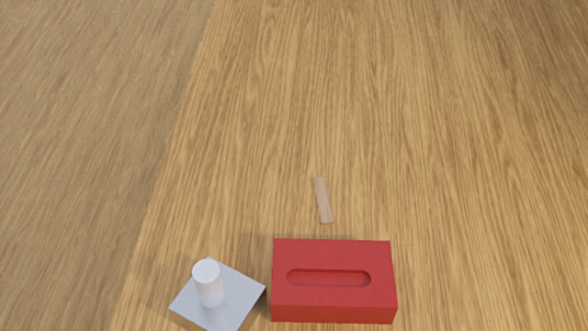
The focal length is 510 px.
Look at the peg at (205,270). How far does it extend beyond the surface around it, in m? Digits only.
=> 0.044
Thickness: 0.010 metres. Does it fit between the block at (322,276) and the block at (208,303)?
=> no
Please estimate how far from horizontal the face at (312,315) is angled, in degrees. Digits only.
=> 90
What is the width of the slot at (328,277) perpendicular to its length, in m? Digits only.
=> 0.017
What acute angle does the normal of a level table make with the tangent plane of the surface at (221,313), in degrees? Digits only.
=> 90
